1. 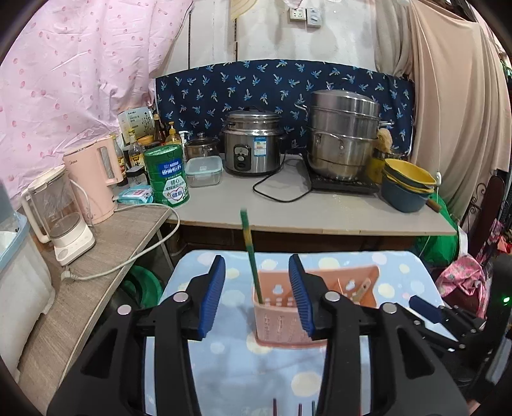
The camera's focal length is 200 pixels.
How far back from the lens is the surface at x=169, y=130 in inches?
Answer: Maybe 33.2 inches.
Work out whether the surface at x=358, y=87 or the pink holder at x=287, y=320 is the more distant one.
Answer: The surface at x=358, y=87 sits farther back.
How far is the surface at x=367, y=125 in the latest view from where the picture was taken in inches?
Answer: Somewhere near 21.8 inches.
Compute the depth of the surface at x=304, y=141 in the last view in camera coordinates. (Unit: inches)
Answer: Approximately 40.1 inches.
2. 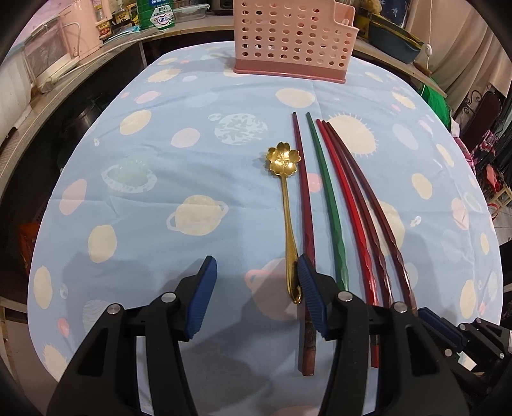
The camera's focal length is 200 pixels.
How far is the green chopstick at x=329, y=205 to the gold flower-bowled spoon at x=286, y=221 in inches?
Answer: That's roughly 1.5 inches.
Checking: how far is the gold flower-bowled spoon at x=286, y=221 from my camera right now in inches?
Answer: Close to 5.5 inches.
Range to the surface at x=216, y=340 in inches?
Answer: I'd say 4.0 inches.
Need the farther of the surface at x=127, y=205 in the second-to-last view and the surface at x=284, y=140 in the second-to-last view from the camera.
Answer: the surface at x=284, y=140 in the second-to-last view
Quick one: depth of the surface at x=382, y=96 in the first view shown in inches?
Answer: Close to 29.6 inches.
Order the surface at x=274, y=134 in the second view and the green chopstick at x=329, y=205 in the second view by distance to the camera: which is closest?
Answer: I'd say the green chopstick at x=329, y=205 in the second view.
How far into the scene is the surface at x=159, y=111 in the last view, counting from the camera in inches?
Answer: Estimated at 8.0 inches.
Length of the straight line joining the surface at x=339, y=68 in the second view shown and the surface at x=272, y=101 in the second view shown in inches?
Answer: They're about 6.0 inches apart.
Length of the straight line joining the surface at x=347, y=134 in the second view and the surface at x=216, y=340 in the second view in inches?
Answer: Somewhere around 8.7 inches.
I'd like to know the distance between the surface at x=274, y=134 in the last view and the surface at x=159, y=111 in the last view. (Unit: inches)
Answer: About 5.9 inches.
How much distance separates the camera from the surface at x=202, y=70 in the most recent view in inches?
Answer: That's 10.4 inches.
